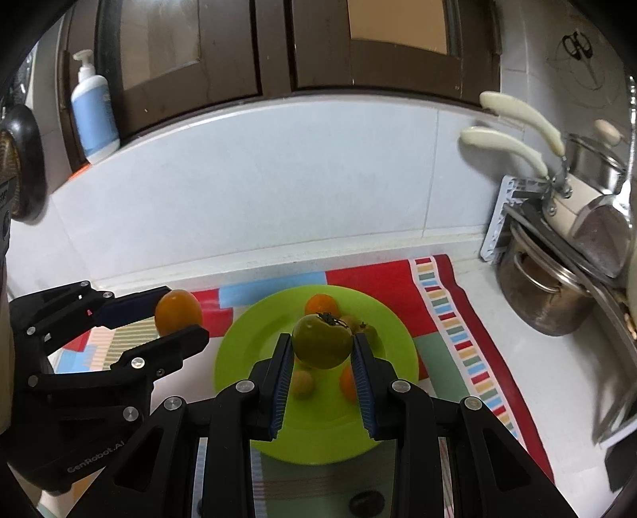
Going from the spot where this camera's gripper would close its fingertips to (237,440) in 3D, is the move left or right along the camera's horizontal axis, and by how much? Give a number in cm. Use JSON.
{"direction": "left", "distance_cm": 2.4}

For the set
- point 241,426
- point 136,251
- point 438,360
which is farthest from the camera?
point 136,251

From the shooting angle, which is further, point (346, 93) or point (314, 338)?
point (346, 93)

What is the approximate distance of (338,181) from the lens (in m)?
0.283

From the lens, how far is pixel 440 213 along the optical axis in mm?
332

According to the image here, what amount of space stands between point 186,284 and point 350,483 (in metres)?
0.330

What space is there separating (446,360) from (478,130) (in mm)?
282

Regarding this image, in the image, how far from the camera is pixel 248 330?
0.280 m

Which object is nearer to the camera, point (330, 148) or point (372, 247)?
point (330, 148)

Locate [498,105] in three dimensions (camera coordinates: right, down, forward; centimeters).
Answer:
(19.7, -18.8, 17.0)

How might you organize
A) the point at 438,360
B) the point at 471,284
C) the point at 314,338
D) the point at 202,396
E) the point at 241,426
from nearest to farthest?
the point at 241,426, the point at 314,338, the point at 202,396, the point at 438,360, the point at 471,284

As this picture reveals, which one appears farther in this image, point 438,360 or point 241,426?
point 438,360

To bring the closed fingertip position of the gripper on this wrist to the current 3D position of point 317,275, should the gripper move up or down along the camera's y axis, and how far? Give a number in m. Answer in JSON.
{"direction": "up", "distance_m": 0.034}

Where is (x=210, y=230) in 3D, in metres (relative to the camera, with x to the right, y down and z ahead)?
(-0.148, -0.057, 0.298)

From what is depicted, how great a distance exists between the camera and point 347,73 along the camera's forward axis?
9.53 inches

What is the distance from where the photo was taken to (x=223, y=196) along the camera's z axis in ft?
0.889

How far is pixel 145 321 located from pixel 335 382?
11.82 inches

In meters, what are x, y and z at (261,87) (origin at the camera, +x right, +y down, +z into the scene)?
(-0.079, -0.244, 0.245)

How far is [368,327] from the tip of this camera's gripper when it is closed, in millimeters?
139

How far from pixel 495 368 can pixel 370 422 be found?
0.841ft

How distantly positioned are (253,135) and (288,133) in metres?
0.039

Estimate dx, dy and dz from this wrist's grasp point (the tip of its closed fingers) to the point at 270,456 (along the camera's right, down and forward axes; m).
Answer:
(-0.046, 0.121, 0.038)

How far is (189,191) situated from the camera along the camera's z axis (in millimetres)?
257

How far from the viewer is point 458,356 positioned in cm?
24.7

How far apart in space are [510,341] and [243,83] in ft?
1.605

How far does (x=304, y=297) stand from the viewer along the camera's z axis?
315mm

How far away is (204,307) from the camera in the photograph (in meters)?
0.320
